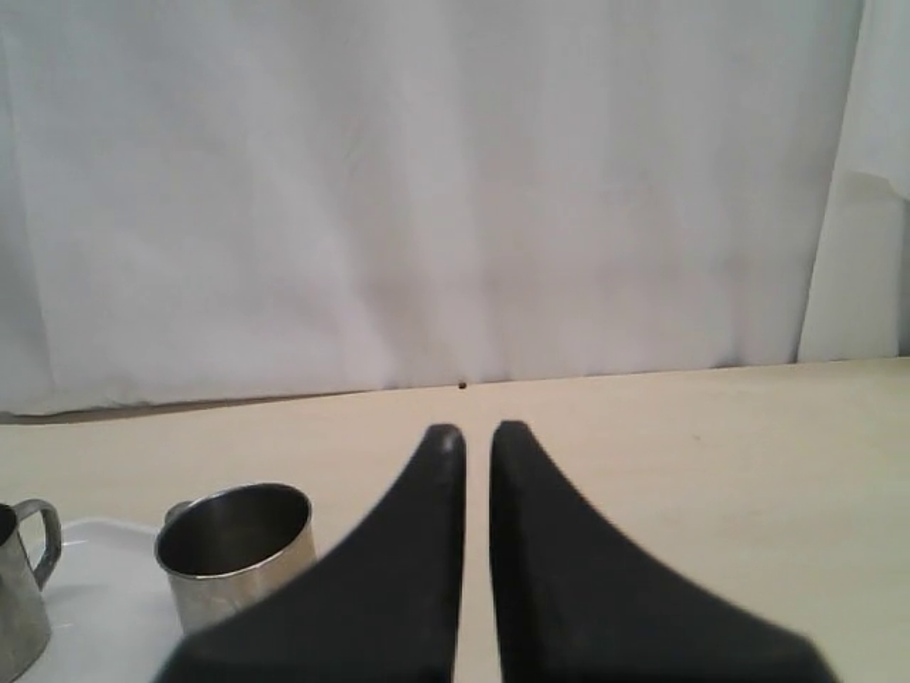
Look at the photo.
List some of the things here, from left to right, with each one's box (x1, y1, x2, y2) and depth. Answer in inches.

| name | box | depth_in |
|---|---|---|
| white curtain | [0, 0, 910, 413] | 26.0 |
| white plate | [20, 519, 181, 683] | 17.3 |
| stainless steel mug | [155, 484, 316, 633] | 16.7 |
| white curtain | [799, 0, 910, 360] | 28.9 |

